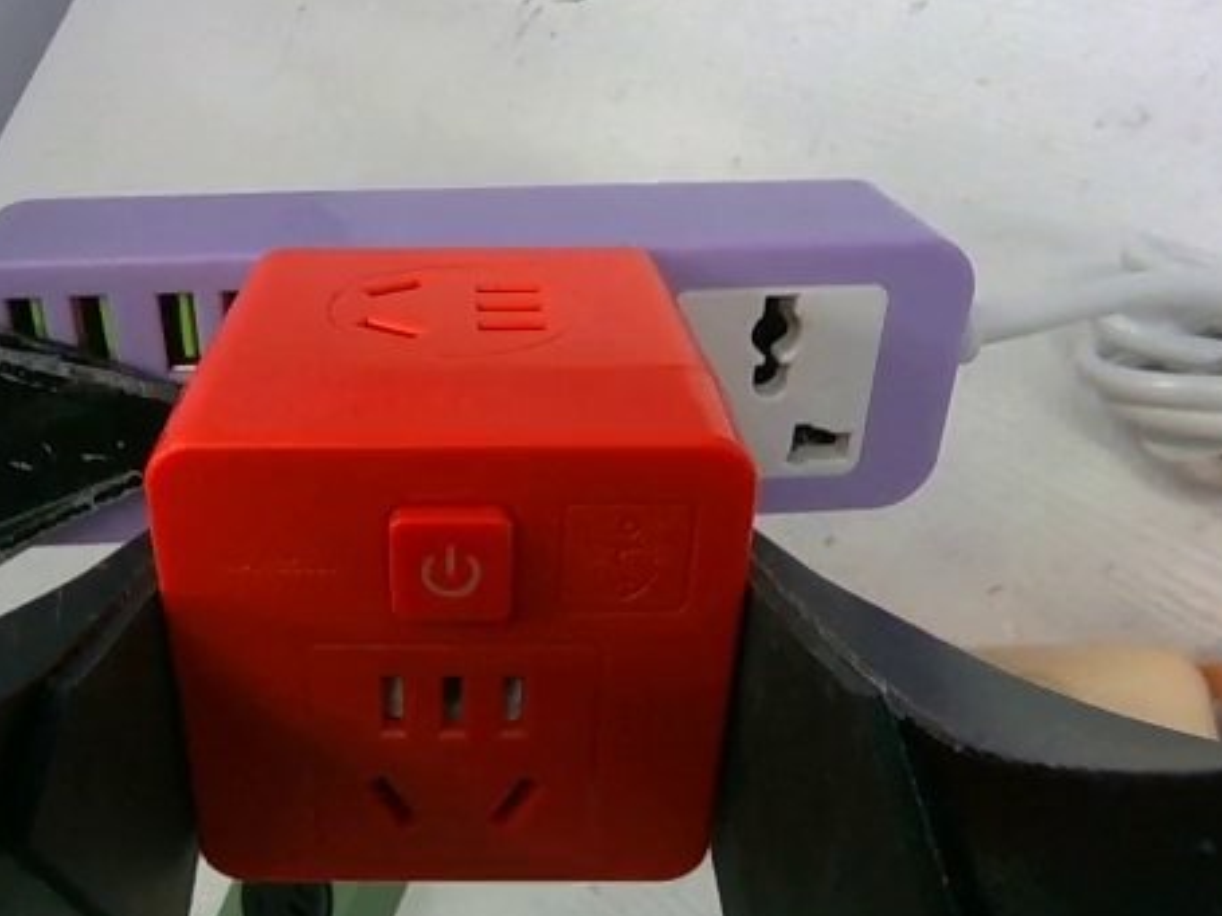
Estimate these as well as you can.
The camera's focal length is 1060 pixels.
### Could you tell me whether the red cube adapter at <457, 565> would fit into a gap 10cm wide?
Yes

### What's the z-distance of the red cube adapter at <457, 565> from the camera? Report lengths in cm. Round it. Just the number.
10

